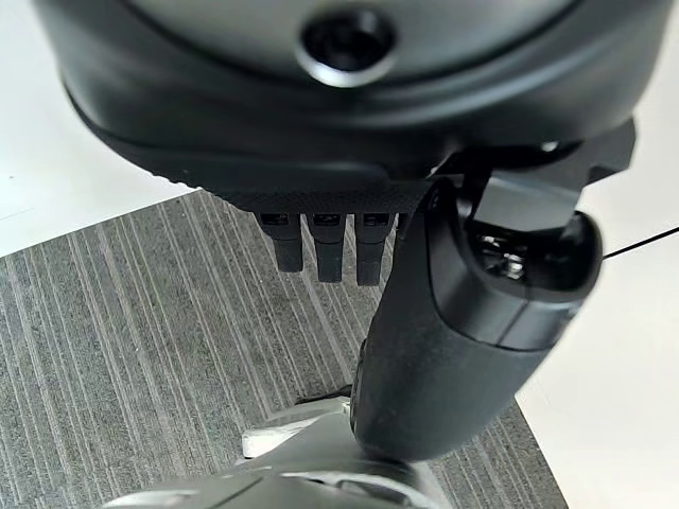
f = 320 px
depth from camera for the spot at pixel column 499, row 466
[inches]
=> ~21.6 in
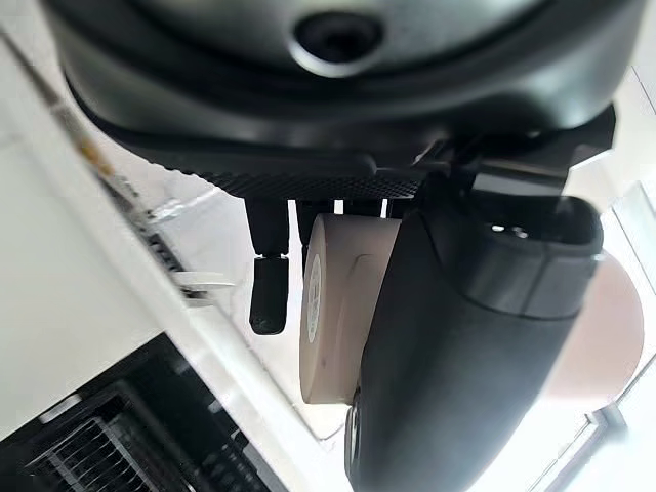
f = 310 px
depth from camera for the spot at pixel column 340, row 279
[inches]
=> ~3.7 in
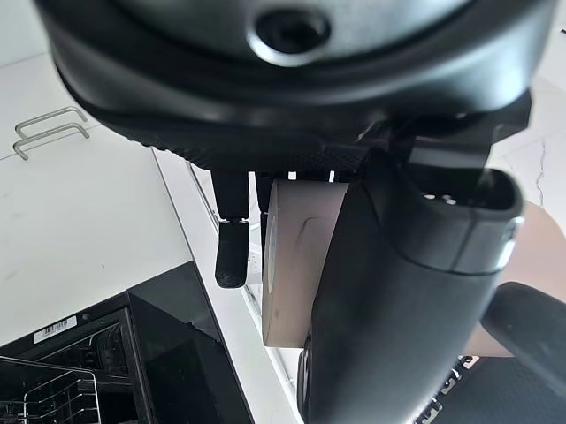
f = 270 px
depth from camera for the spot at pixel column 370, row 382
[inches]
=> ~2.7 in
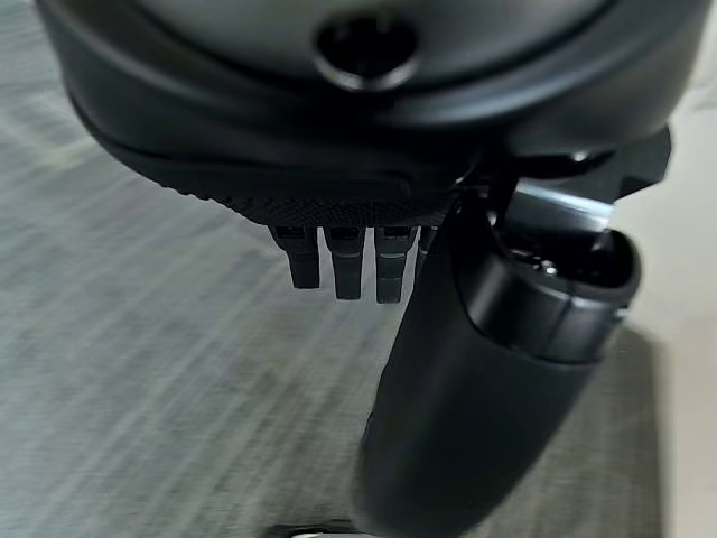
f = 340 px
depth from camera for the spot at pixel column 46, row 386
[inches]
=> ~20.1 in
